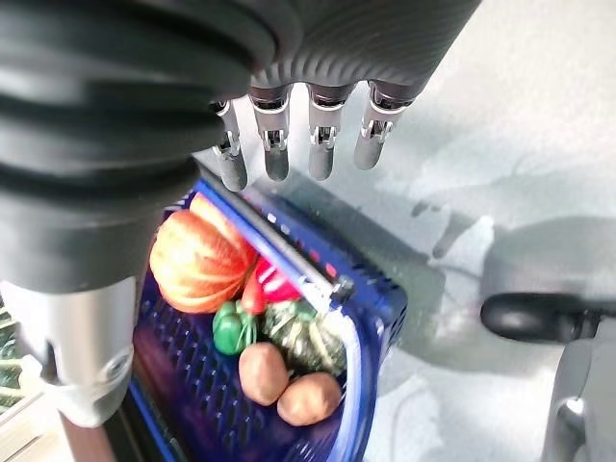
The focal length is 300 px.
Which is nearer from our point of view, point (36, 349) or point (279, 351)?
point (36, 349)

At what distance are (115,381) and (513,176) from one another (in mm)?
627

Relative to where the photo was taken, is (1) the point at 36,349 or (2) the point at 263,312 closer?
(1) the point at 36,349

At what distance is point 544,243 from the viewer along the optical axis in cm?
50.2

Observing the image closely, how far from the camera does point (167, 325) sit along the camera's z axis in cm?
52.3

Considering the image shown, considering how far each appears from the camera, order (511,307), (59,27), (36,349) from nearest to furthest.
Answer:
(59,27) < (36,349) < (511,307)

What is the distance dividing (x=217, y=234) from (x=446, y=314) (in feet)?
1.438

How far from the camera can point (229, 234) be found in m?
0.463

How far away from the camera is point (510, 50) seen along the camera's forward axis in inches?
20.45

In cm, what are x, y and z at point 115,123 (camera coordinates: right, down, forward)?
(-2.8, -1.9, 4.8)

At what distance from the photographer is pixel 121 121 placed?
49mm

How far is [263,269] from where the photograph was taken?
0.459m

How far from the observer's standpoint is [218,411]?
1.452 feet

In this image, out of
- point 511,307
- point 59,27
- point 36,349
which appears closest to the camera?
point 59,27

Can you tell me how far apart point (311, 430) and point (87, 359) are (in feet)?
1.401

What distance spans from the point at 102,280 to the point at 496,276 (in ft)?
2.008

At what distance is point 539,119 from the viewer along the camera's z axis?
50.5 centimetres

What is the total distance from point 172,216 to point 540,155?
598 millimetres

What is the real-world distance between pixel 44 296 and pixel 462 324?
62.6 cm

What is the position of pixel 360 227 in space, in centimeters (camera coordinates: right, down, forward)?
(14.3, -3.9, 65.1)

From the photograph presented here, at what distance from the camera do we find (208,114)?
0.067 metres

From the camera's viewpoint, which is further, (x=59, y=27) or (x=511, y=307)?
(x=511, y=307)

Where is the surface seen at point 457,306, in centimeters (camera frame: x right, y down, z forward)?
(30.0, 11.1, 56.1)
